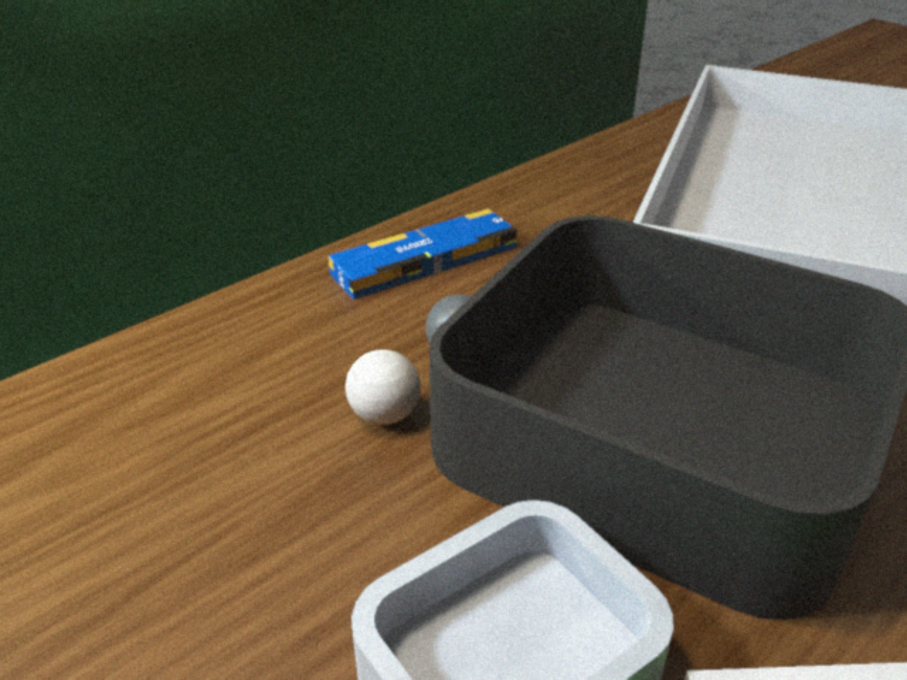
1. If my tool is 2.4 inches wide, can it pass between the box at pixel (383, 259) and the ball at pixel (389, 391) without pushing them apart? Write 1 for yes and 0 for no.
1
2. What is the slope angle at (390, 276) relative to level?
89°.
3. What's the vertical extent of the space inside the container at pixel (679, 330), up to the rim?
2.4 inches.
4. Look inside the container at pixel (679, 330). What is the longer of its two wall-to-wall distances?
7.7 inches.
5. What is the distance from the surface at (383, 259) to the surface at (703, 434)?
9.4 inches.
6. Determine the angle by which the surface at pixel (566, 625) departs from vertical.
90°.
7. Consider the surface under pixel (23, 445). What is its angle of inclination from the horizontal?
0°.
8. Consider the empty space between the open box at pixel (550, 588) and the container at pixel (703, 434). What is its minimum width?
0.5 inches.
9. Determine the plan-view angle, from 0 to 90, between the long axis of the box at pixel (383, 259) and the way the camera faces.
59°.
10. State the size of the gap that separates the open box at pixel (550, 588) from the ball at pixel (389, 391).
3.7 inches.
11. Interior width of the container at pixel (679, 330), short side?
6.9 inches.
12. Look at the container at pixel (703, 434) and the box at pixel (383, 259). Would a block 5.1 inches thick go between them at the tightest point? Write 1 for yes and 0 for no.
0
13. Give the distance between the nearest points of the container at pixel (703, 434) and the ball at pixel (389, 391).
0.5 inches.
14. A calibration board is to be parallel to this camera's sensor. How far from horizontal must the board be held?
54°.
